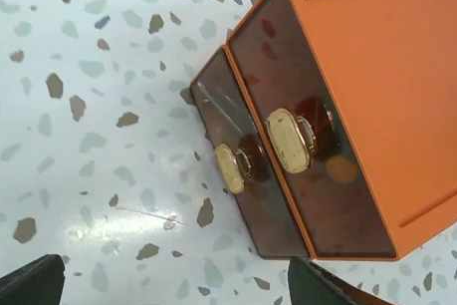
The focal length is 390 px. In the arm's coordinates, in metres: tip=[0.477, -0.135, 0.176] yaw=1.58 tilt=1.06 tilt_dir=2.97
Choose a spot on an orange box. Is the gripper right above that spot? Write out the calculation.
Orange box: at (389, 87)
Spot straight below the gripper: (118, 269)
Gap right in the image ≈ 0.128 m
Gap up in the image ≈ 0.101 m
Image right, in the arm's axes = (cos(yaw), sin(yaw)) = (cos(1.58), sin(1.58)) = (-0.009, 1.000)
Image up, in the arm's axes = (-sin(yaw), cos(yaw)) = (-1.000, -0.009)
Move = gap right * image right + gap up * image up = 0.128 * (-0.009, 1.000) + 0.101 * (-1.000, -0.009) = (-0.102, 0.127) m
Target = tip + move = (0.477, -0.135) + (-0.102, 0.127) = (0.375, -0.008) m
Distance to move = sqrt((-0.102)^2 + 0.127^2) = 0.163 m
Lined up (within 0.02 m)? 0.163 >= 0.02, so no
